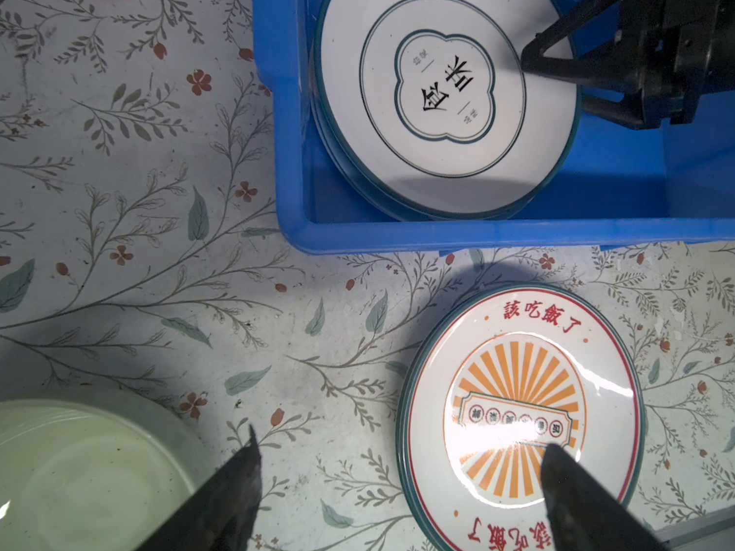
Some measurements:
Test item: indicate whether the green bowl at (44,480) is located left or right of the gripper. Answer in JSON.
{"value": "left"}
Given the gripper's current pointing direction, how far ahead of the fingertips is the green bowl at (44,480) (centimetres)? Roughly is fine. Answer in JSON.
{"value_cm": 7}
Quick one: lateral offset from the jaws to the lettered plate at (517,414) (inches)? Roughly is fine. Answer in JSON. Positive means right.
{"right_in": 4}
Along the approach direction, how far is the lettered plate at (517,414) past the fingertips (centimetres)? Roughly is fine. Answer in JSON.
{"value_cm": 13}
